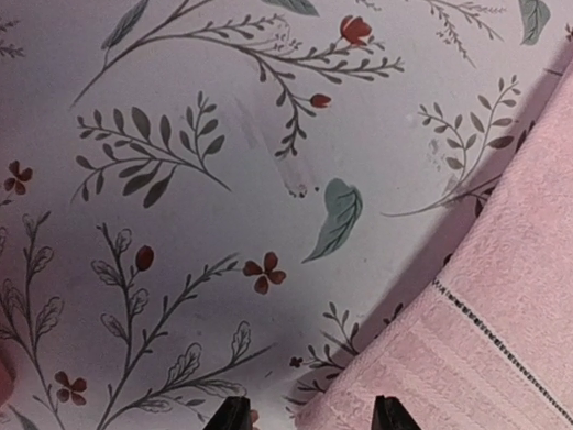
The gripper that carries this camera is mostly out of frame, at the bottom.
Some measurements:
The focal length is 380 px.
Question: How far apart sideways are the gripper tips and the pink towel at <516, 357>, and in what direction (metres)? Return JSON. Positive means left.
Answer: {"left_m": -0.080}

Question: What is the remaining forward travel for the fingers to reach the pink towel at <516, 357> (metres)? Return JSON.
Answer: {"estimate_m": 0.028}

